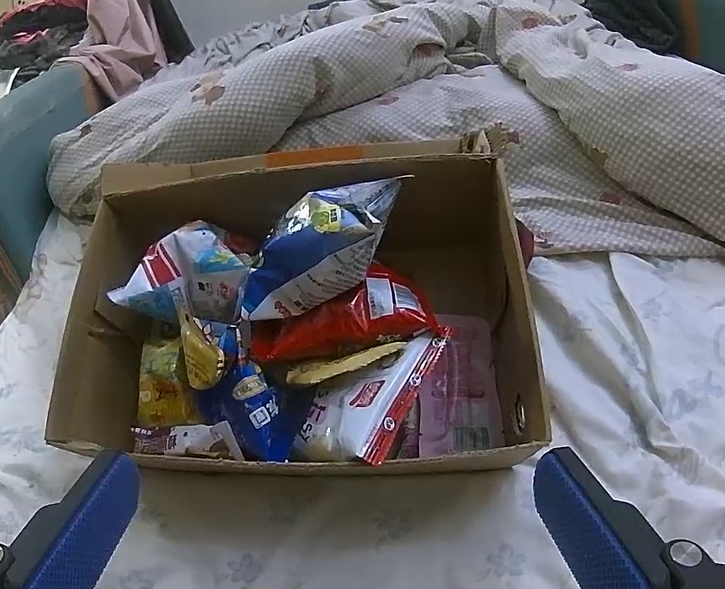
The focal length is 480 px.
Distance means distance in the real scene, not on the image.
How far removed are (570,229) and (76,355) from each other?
0.43 meters

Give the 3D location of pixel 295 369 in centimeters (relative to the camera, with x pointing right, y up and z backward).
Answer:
(-4.0, -4.5, -28.6)

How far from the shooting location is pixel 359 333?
0.929 feet

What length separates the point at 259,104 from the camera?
51.4cm

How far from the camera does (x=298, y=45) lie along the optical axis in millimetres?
530

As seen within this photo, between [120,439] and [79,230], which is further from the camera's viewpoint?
[79,230]

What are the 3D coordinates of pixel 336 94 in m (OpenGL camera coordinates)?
(-0.030, 0.250, -0.567)

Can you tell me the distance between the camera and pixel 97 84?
84.3cm

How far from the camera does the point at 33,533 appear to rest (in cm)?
6.8

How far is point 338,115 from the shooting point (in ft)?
1.93

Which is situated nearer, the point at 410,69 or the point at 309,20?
the point at 410,69

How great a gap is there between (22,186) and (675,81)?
840 millimetres

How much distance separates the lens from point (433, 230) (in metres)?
0.36

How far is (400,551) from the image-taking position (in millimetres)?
255

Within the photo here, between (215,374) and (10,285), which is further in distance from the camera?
(10,285)

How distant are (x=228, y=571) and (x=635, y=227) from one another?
0.45 metres

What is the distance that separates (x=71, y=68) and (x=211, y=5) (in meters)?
0.81
